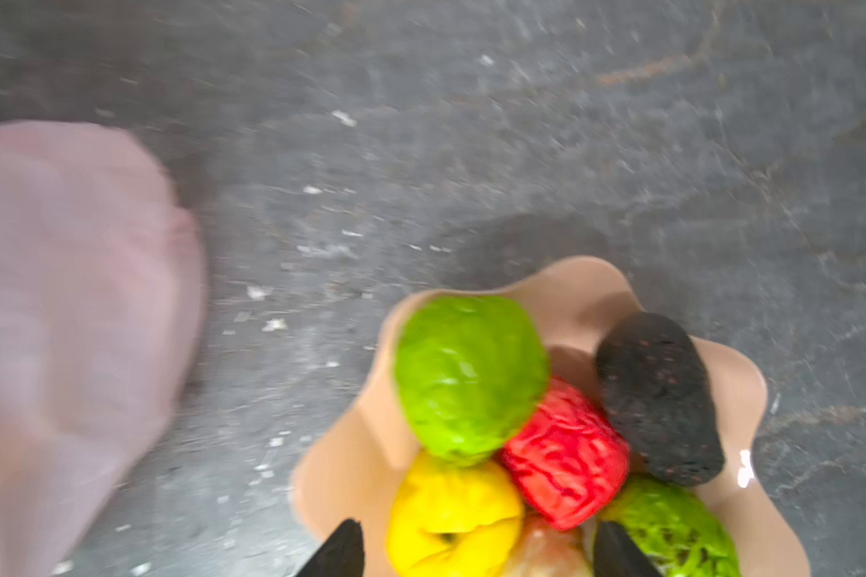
Prompt: what's the in-plane offset to the plastic bag at 84,248 from the tool tip's line
A. right: 190 mm, down: 38 mm
B. left: 190 mm, up: 38 mm
C. left: 190 mm, down: 38 mm
D. right: 190 mm, up: 38 mm
Response: B.

Prompt: How far should I advance the hand so its fingertips are level with the dark speckled avocado at 651,370?
A. 162 mm
B. 81 mm
Response: B.

Prompt: Is the dark speckled avocado at 651,370 located at the right of the gripper, in this picture?
A. No
B. Yes
Response: B.

Prompt: Distance from the jaw tips to the plastic bag at 84,248 along the approach axis?
A. 345 mm
B. 235 mm
C. 160 mm
D. 109 mm
Response: D.

